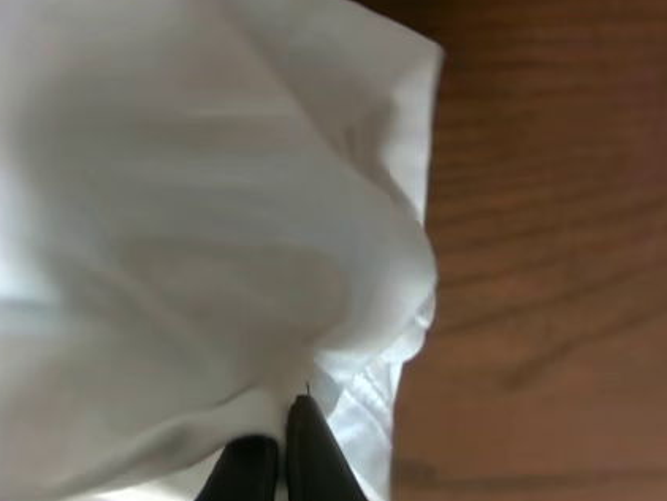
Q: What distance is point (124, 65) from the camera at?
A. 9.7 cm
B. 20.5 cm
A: A
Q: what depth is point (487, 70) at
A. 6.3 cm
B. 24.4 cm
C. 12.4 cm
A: C
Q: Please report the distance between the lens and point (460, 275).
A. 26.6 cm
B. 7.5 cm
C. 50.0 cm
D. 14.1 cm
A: D
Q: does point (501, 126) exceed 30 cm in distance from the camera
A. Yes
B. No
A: B
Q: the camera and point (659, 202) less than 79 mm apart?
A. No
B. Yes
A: A
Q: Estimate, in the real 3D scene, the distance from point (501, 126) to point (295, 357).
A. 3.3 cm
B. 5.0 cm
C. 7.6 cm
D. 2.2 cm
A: C
